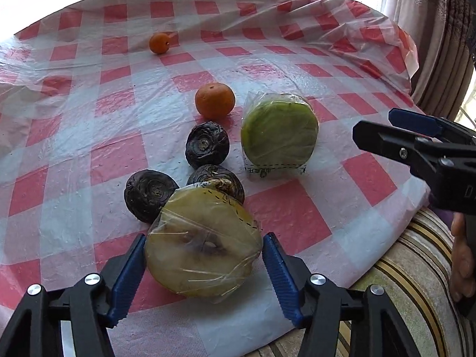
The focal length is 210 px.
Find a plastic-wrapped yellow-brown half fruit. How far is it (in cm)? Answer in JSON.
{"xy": [203, 246], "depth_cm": 10.9}
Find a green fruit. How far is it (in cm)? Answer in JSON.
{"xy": [279, 130], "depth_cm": 14.4}
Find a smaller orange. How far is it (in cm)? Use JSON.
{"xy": [158, 44], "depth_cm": 33.7}
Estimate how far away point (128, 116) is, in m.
0.227
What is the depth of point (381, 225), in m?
0.134
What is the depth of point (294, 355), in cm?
8.7
